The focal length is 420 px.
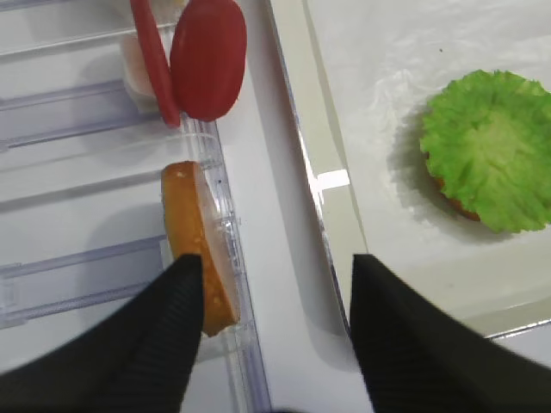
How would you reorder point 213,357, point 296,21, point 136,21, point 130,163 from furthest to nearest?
point 296,21 > point 130,163 > point 213,357 > point 136,21

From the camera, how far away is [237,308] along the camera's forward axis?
9.17 inches

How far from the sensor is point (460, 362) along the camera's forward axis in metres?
0.066

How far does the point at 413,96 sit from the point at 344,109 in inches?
2.13

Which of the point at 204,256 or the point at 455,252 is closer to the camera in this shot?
the point at 204,256

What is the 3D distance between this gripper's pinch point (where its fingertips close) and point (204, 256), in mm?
86

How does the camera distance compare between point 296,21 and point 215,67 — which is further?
point 296,21

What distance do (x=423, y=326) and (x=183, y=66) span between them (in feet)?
0.786

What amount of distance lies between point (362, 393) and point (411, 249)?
101 millimetres

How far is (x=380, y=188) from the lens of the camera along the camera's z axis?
1.007 ft

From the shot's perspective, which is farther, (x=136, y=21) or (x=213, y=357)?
(x=213, y=357)

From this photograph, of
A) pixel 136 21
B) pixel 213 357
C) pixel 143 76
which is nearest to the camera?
pixel 136 21

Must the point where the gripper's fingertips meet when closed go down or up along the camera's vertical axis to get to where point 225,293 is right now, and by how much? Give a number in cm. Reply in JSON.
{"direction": "down", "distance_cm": 2.4}

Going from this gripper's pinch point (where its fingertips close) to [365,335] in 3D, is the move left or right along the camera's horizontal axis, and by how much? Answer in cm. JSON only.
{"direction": "right", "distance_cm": 2.1}

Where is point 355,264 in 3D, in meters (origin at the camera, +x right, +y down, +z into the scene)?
(0.021, 0.021, 0.112)

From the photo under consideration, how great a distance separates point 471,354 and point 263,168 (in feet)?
0.804

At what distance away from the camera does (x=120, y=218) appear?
0.294 m

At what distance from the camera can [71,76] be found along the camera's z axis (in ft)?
1.024

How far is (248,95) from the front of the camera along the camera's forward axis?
1.043 feet

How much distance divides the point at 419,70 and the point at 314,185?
12.4 cm

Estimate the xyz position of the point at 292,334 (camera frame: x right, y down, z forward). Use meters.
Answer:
(0.011, 0.100, 0.286)

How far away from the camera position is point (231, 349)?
0.923 feet

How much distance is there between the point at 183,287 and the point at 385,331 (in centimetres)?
4.6

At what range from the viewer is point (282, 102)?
31.9cm

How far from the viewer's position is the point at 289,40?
32.6cm

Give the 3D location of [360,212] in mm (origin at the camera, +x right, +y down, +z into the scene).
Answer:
(60, 19, 303)

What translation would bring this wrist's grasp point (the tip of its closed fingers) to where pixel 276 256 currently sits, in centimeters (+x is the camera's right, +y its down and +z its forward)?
(-0.1, 2.1, 17.4)
